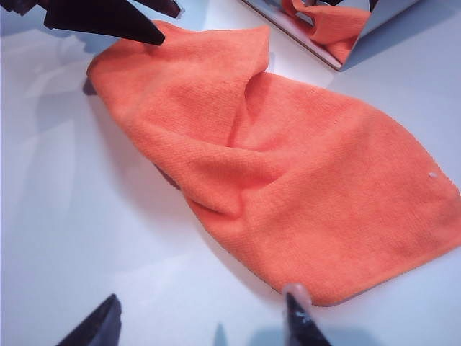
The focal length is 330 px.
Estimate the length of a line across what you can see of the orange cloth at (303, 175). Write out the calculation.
True span ~ 25.0 cm
Edge pixels: (179, 28), (389, 277)
Span in the image = sqrt((389 - 179)**2 + (277 - 28)**2) = 326 px
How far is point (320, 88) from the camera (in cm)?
26.3
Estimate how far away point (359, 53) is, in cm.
29.7
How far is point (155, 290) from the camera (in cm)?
21.5
